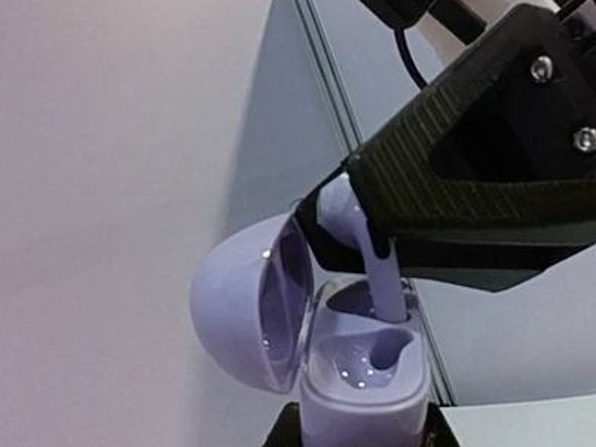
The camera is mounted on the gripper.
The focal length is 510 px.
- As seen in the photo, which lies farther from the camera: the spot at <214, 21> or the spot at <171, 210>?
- the spot at <214, 21>
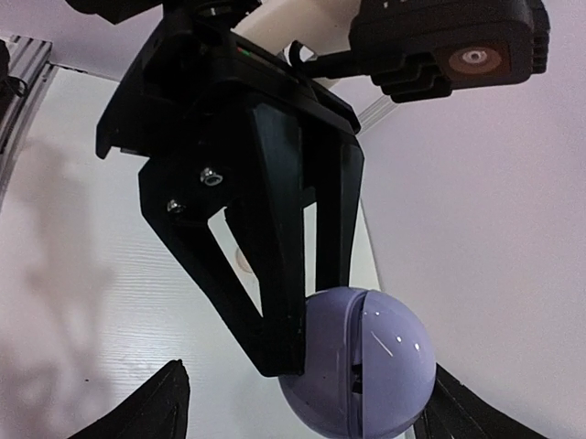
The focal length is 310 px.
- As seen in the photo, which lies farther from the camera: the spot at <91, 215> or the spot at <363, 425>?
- the spot at <91, 215>
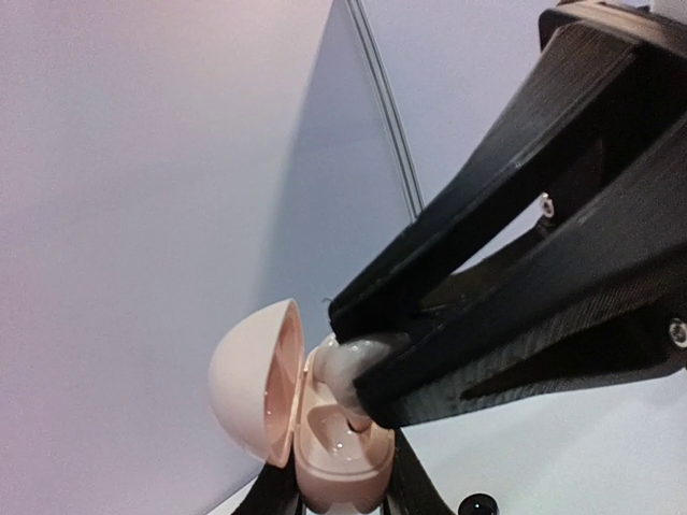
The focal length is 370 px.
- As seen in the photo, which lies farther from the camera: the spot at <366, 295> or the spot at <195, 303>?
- the spot at <195, 303>
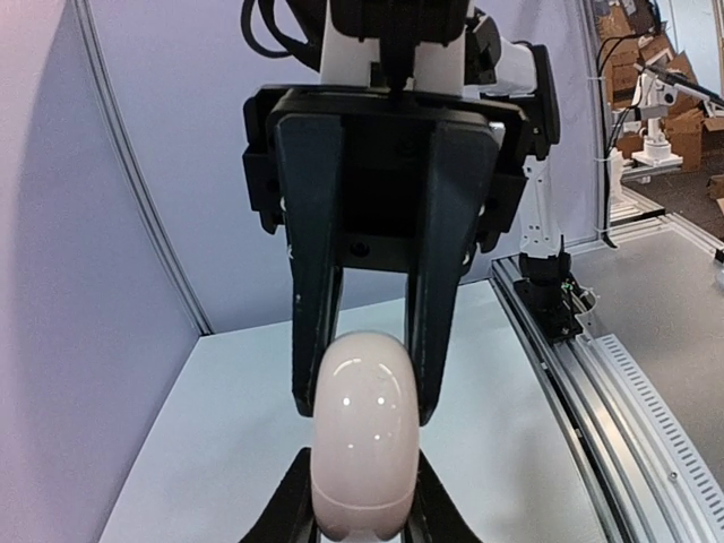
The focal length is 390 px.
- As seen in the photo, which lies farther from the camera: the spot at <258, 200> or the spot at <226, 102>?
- the spot at <226, 102>
